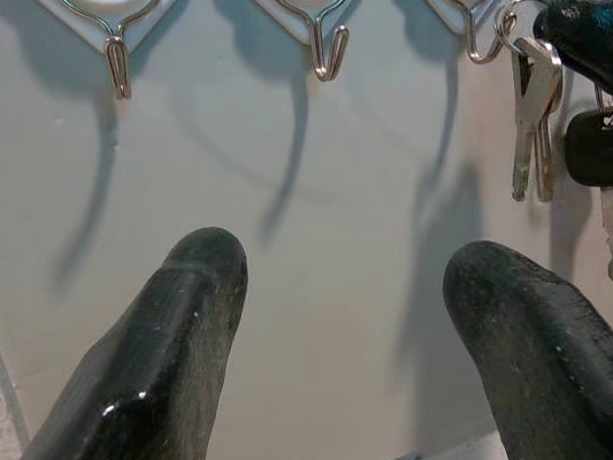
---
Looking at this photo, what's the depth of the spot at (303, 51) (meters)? Approximately 0.155 metres.
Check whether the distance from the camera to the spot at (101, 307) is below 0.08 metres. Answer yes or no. no
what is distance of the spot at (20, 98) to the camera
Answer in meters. 0.130 metres, roughly.
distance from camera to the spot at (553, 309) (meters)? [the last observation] 0.069 metres, roughly.
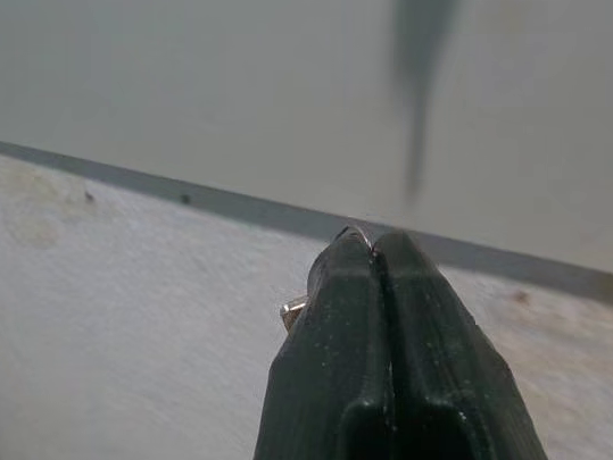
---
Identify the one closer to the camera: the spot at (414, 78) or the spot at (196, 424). The nearer one is the spot at (414, 78).
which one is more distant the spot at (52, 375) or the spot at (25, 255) The spot at (52, 375) sits farther back.
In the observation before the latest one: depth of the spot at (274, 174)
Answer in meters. Roughly 0.160 metres from the viewpoint.
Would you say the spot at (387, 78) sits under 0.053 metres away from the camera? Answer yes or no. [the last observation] no
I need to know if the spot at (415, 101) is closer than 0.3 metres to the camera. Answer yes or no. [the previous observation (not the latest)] yes
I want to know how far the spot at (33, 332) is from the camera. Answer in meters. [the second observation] 0.247 metres, roughly.
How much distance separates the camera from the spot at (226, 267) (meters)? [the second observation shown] It's roughly 0.161 metres from the lens.
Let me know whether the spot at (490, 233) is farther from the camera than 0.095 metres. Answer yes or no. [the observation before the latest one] yes
